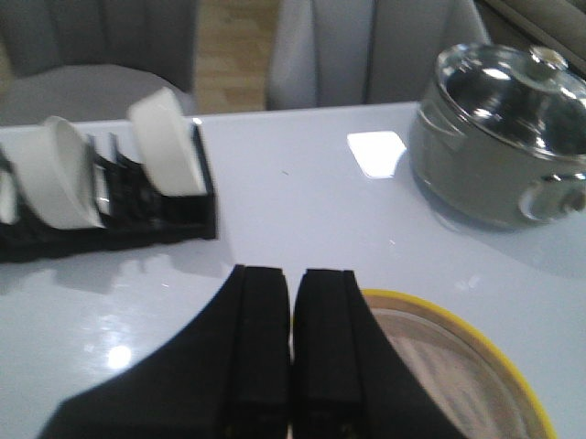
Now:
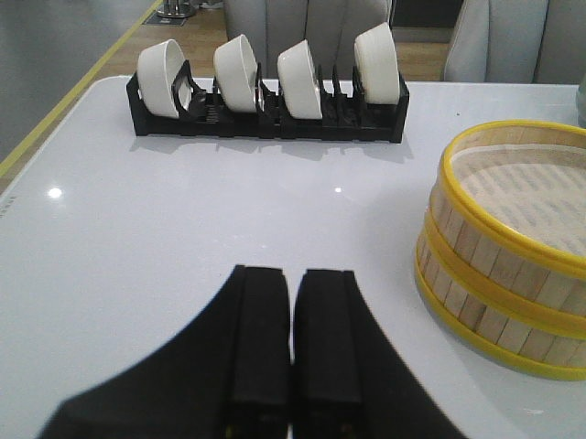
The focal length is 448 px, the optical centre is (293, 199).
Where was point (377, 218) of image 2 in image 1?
hidden
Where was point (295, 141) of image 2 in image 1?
[71, 258]
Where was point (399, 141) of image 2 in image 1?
[216, 237]
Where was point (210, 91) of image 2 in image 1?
out of view
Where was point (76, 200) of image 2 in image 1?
out of view
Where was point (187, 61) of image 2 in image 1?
out of view
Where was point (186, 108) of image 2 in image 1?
out of view
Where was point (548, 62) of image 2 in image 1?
[378, 62]
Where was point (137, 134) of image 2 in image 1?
out of view
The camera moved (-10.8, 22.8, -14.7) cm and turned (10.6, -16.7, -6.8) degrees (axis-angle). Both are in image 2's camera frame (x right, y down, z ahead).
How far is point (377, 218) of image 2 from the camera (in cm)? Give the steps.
Match in image 1: hidden, so can't triangulate
Depth ≈ 54.1 cm
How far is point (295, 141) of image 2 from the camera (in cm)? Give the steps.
Match in image 1: (71, 258)
Lens distortion: small
Corrected for the turn = (71, 258) rotated by (-10.6, 16.7, 6.8) degrees = (202, 318)
Shift in y = 318 - 141 = 177 px
Pixels from centre = 318 - 199 = 119 px
Depth = (focal length · move down - pixels from centre · move ahead) / shift = (448 · 22.8 - 119 · (-14.7)) / 177 = (10214.4 - (-1749.3)) / 177 = 11963.7 / 177 = 67.6 cm
